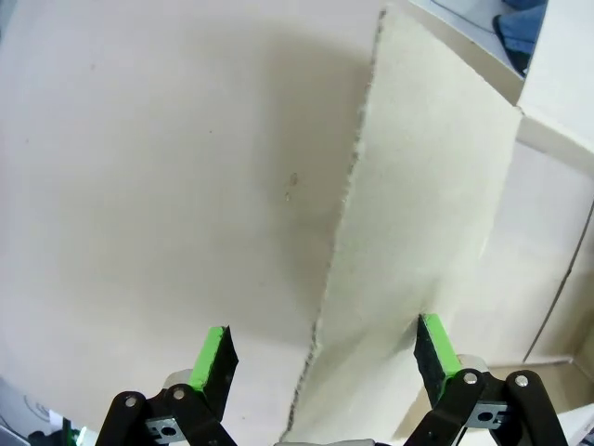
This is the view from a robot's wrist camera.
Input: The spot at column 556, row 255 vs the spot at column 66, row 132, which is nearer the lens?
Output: the spot at column 66, row 132
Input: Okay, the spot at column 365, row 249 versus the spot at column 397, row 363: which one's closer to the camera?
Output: the spot at column 365, row 249
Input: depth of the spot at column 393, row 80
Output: 9 centimetres
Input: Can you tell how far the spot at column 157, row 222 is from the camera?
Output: 26 centimetres
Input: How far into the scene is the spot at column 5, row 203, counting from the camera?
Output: 25 centimetres
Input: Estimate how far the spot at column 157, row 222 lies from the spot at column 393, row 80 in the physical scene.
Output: 22 centimetres
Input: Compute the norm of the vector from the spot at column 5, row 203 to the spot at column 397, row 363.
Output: 37 centimetres
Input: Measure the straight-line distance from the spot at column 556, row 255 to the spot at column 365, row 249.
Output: 32 centimetres
